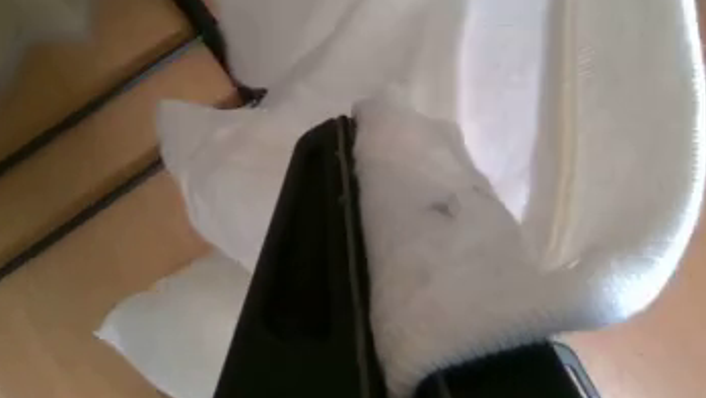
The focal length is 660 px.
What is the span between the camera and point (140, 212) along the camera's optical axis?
4.058 ft

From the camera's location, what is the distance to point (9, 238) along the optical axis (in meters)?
1.19

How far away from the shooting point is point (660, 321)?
4.539 ft

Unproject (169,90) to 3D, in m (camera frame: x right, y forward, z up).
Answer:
(-0.353, 1.258, 0.211)

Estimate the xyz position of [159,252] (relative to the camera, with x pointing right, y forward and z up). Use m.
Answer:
(-0.363, 1.236, -0.098)

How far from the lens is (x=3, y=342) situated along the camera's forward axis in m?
1.18

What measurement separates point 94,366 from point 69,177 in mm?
350

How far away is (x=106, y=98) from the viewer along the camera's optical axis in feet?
4.07

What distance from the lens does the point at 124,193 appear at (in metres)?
1.23

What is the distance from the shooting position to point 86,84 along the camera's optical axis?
48.86 inches

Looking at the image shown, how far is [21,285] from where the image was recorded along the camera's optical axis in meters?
1.19

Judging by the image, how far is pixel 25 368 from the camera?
117.9cm

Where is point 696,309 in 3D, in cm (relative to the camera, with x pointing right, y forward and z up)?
(69.4, 140.2, -22.1)

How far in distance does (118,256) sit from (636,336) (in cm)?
101.9
